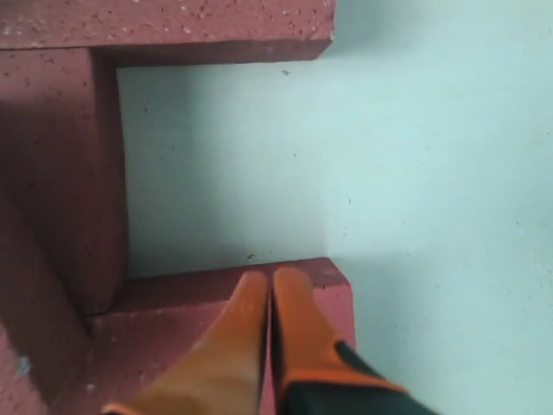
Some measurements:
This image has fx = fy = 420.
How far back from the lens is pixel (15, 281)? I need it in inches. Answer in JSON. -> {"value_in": 6}
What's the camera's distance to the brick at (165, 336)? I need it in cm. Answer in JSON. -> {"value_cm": 20}
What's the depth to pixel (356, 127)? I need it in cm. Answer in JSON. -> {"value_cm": 26}
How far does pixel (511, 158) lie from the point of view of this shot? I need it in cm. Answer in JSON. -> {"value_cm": 27}
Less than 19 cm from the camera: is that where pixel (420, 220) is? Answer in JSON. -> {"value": false}
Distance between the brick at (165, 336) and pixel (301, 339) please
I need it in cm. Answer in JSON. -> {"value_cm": 14}
